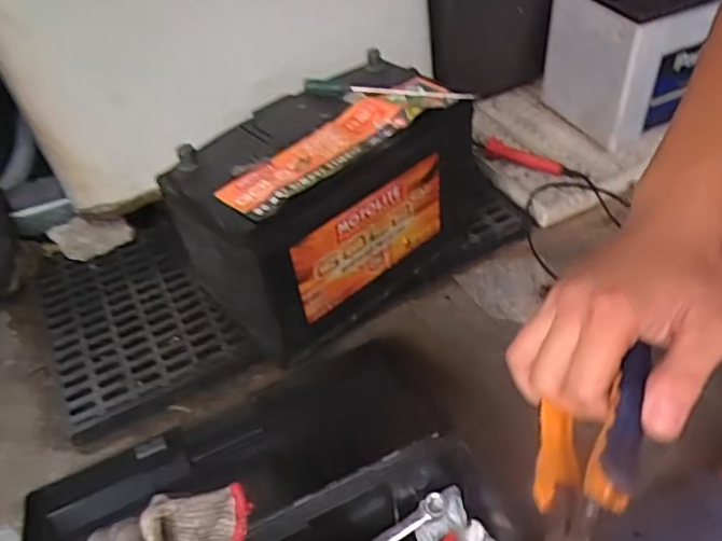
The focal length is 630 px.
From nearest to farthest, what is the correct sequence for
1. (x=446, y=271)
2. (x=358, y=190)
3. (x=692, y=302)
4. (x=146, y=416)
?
(x=692, y=302) < (x=358, y=190) < (x=146, y=416) < (x=446, y=271)

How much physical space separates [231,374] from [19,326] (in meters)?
0.30

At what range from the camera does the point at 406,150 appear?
63.4 centimetres

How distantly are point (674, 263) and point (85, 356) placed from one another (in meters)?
0.63

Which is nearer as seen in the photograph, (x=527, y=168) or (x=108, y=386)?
(x=108, y=386)

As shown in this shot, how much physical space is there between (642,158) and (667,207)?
22.75 inches

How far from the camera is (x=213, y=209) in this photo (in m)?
0.57

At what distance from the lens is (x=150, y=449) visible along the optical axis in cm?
63.1

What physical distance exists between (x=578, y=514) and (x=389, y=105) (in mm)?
451

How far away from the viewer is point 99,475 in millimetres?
619

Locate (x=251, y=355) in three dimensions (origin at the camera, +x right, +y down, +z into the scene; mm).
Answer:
(-126, 97, 723)

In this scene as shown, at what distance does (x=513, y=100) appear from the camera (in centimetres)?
98.5

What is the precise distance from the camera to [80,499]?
0.61 m

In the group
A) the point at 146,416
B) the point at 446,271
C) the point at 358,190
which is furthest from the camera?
the point at 446,271

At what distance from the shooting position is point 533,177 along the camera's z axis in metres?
0.87

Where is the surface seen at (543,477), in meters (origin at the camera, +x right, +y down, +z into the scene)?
(0.100, 0.113, 0.343)

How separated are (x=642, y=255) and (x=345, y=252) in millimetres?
352

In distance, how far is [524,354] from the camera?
37.9 cm

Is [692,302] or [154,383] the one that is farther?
[154,383]

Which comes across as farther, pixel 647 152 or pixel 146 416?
pixel 647 152

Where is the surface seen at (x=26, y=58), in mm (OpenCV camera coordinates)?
(-340, -215, 640)

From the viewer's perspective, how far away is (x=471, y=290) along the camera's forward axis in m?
0.78

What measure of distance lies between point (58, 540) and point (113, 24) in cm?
49.9
